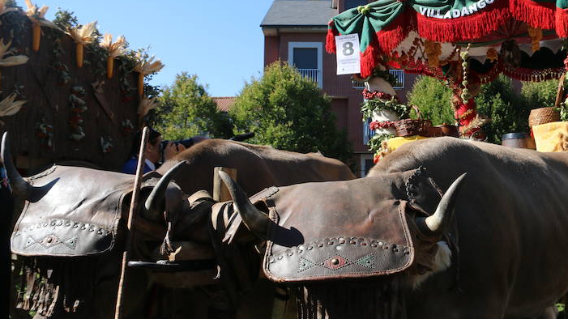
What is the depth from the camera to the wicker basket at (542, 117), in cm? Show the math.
Edge pixels: (528, 119), (559, 112)
Actual size parallel to the image plane ≈ 34.4 cm
Size in the image = sqrt((559 - 528)^2 + (119 - 112)^2) = 32 px
Focal length ≈ 570 px
Depth = focal length * actual size / size in the image = 570 * 34.4 / 32 = 612.8 cm
